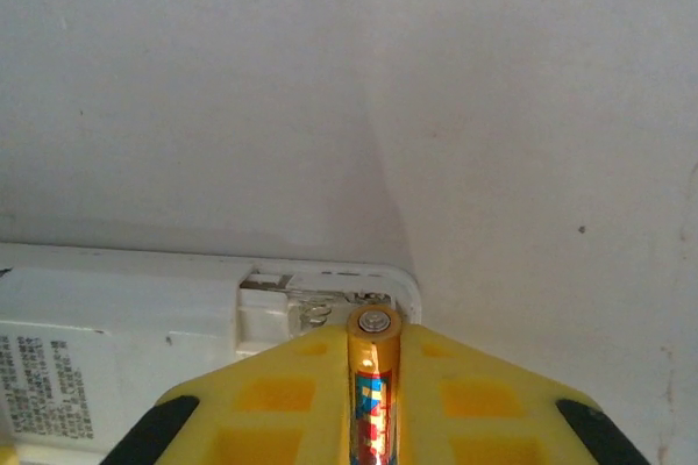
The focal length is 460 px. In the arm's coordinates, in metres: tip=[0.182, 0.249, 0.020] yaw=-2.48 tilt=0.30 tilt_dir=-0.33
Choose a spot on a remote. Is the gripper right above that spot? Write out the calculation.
Remote: at (106, 314)
Spot straight below the gripper: (376, 349)
Gap right in the image ≈ -0.056 m
Gap up in the image ≈ 0.007 m
Image right, in the arm's axes = (cos(yaw), sin(yaw)) = (cos(-2.48), sin(-2.48)) = (-0.789, -0.614)
Image up, in the arm's axes = (-sin(yaw), cos(yaw)) = (0.614, -0.789)
Move = gap right × image right + gap up × image up = -0.056 × (-0.789, -0.614) + 0.007 × (0.614, -0.789) = (0.048, 0.029) m
Goal = tip + move = (0.182, 0.249) + (0.048, 0.029) = (0.230, 0.278) m
Length of the move = √(0.048² + 0.029²) = 0.056 m
Lined up (within 0.02 m)? 0.056 ≥ 0.02, so no
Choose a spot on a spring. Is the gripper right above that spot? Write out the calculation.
Spring: at (312, 312)
Spot straight below the gripper: (376, 349)
Gap right in the image ≈ -0.013 m
Gap up in the image ≈ 0.008 m
Image right, in the arm's axes = (cos(yaw), sin(yaw)) = (cos(-2.48), sin(-2.48)) = (-0.789, -0.614)
Image up, in the arm's axes = (-sin(yaw), cos(yaw)) = (0.614, -0.789)
Move = gap right × image right + gap up × image up = -0.013 × (-0.789, -0.614) + 0.008 × (0.614, -0.789) = (0.015, 0.002) m
Goal = tip + move = (0.182, 0.249) + (0.015, 0.002) = (0.197, 0.251) m
Length of the move = √(0.015² + 0.002²) = 0.015 m
Lined up (within 0.02 m)? 0.015 < 0.02, so yes
